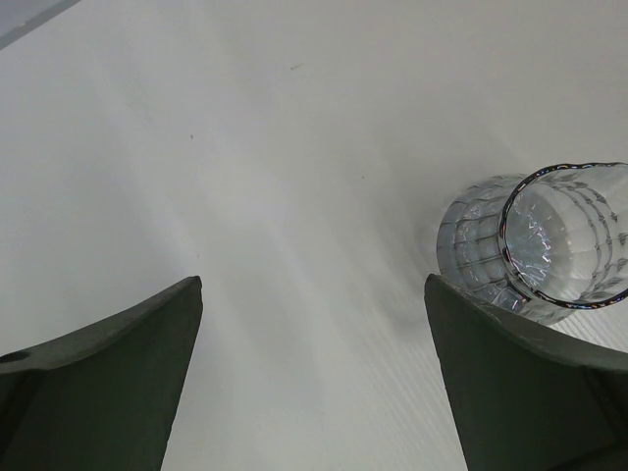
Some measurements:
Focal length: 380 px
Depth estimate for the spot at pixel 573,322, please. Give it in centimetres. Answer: Looks like 27.5 cm.
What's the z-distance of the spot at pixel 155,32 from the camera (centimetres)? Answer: 34.3 cm or so.
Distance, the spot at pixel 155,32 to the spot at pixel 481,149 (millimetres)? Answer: I'd say 302 mm.
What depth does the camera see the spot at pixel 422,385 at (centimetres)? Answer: About 27.9 cm.
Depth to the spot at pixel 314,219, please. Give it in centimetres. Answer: The camera is 30.5 cm from the spot at pixel 314,219.
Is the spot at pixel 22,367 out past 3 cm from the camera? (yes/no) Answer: yes
